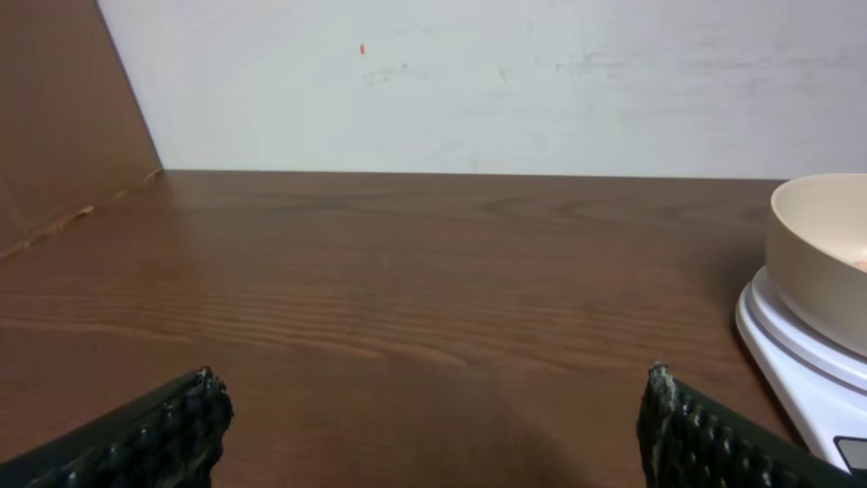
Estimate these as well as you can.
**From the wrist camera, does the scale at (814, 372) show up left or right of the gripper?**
right

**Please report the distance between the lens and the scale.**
0.269 metres

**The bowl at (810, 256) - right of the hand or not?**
yes

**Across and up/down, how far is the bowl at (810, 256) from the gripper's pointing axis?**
0.214 metres to the right; 0.043 metres down

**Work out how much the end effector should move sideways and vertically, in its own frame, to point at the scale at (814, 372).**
0.234 metres to the right; 0.116 metres down

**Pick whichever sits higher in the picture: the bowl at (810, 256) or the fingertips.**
the bowl at (810, 256)

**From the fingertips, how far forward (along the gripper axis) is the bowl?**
0.150 metres

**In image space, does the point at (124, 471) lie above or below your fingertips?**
below

